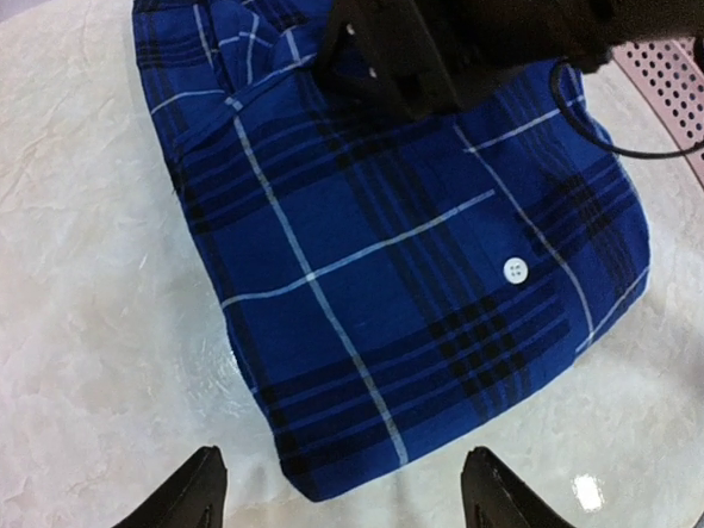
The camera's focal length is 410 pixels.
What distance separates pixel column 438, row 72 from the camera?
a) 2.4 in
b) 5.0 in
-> b) 5.0 in
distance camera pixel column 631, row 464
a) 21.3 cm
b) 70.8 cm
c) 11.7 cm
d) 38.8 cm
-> a) 21.3 cm
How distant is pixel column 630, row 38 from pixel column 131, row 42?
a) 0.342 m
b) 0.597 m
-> a) 0.342 m
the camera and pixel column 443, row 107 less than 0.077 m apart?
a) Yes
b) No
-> b) No
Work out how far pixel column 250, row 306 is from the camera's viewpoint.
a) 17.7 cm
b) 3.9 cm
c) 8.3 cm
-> a) 17.7 cm
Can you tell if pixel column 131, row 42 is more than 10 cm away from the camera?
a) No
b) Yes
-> b) Yes
